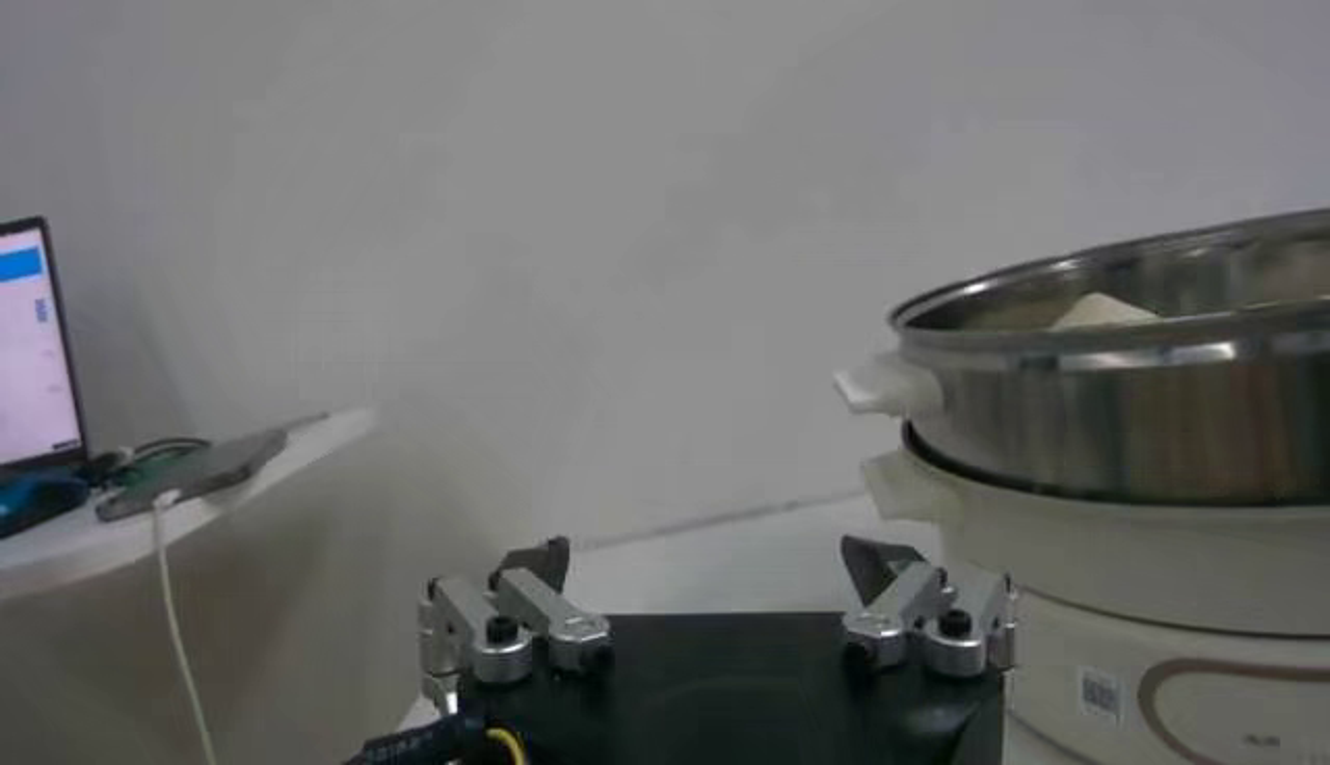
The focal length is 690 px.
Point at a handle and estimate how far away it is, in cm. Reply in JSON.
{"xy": [894, 389], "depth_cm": 35.4}
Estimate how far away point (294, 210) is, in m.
0.704
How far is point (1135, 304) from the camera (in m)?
0.465
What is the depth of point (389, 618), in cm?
79.0
